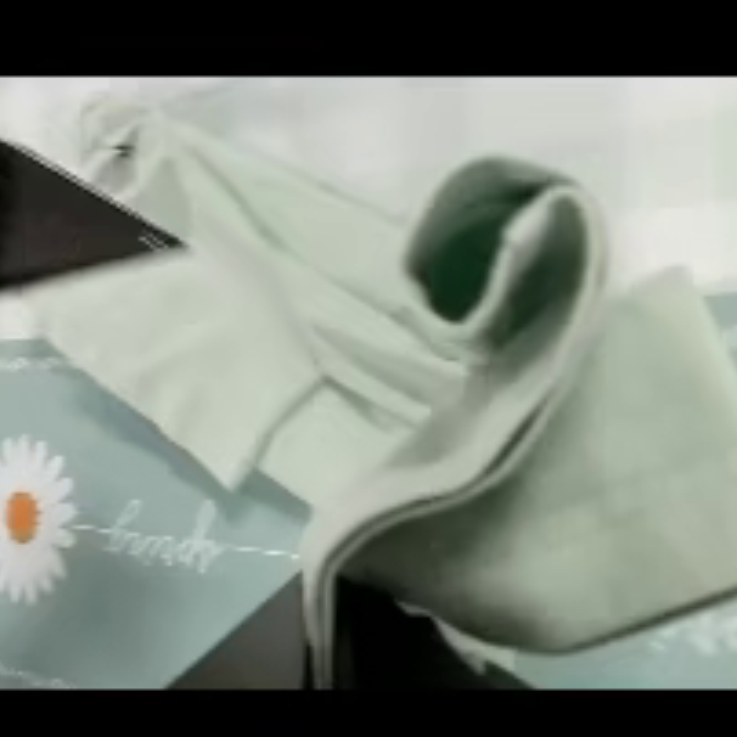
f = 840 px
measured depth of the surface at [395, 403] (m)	0.450
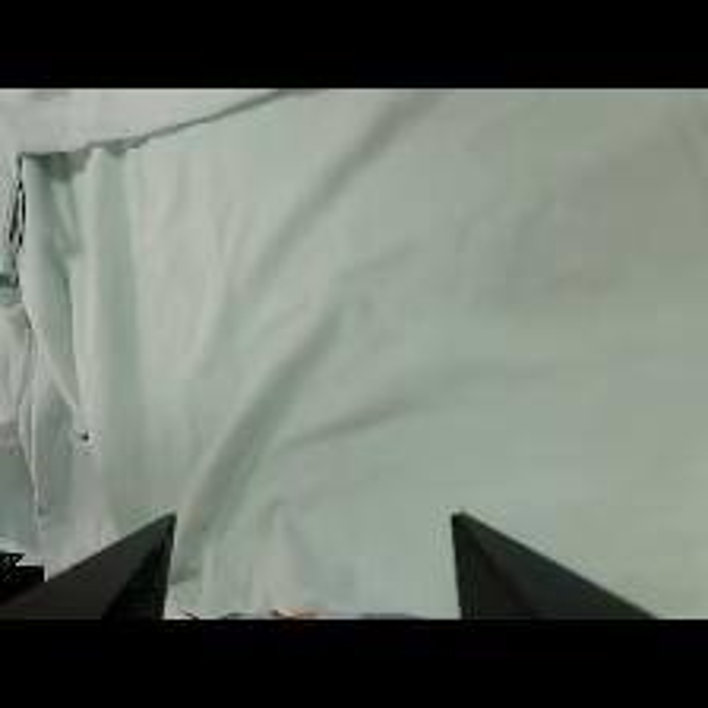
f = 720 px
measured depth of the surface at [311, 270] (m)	0.359
